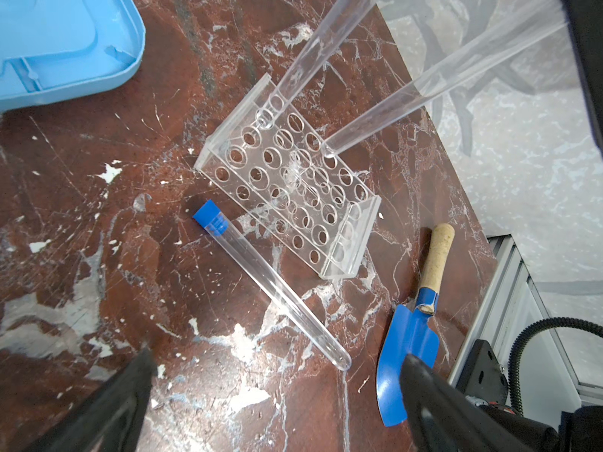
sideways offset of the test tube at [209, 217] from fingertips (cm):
left by 4
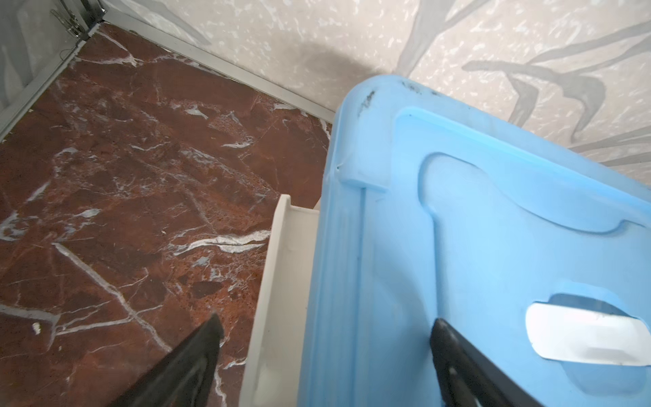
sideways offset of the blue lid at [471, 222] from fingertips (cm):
right by 8
